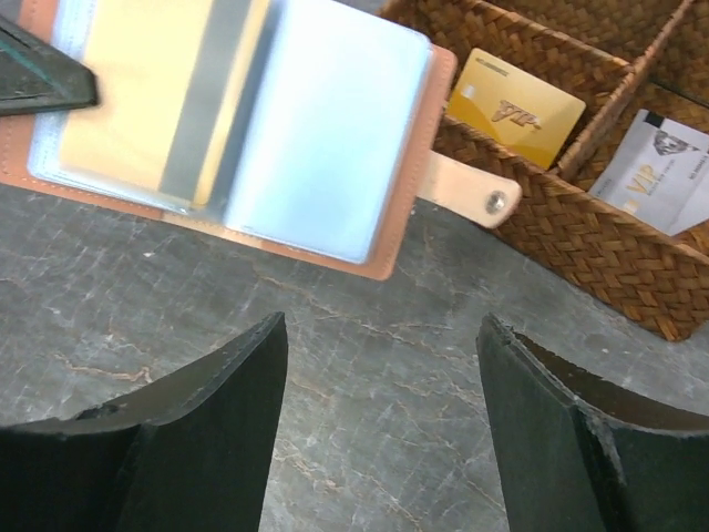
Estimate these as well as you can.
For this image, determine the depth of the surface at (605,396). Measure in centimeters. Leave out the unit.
7.9
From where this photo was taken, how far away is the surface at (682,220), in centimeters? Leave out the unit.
29.6
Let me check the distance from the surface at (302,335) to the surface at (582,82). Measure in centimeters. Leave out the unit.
23.3
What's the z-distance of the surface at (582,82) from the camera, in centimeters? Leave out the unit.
28.8
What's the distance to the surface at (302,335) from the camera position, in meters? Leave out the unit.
0.292
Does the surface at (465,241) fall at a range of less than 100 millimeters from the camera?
no
